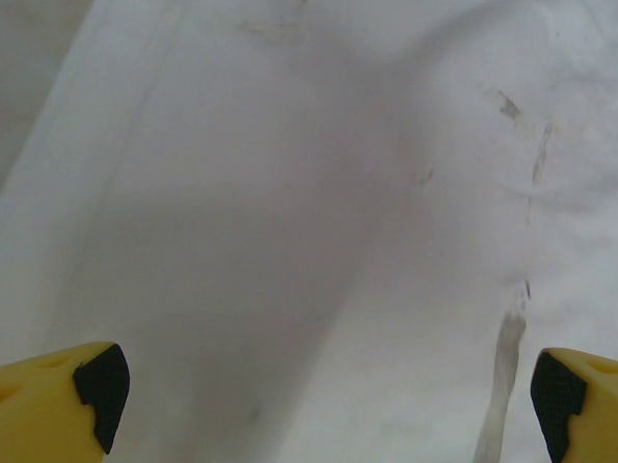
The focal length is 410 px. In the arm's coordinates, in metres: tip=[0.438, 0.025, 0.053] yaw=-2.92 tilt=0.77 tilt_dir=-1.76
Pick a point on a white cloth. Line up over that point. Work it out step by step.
White cloth: pixel (275, 192)
Where the gripper would land: (285, 352)
Offset right in the picture ~ -0.005 m
Offset up in the picture ~ 0.051 m
Picture right, in the arm's axes = (cos(yaw), sin(yaw)) = (cos(-2.92), sin(-2.92)) = (-0.976, -0.220)
Picture up, in the arm's axes = (-sin(yaw), cos(yaw)) = (0.220, -0.976)
Move = offset right * picture right + offset up * picture up = -0.005 * (-0.976, -0.220) + 0.051 * (0.220, -0.976) = (0.016, -0.049) m
New position = tip + move = (0.438, 0.025) + (0.016, -0.049) = (0.454, -0.024) m
Length of the move = sqrt(0.016**2 + (-0.049)**2) = 0.052 m
Lined up already (within 0.02 m)? 0.052 >= 0.02, so no
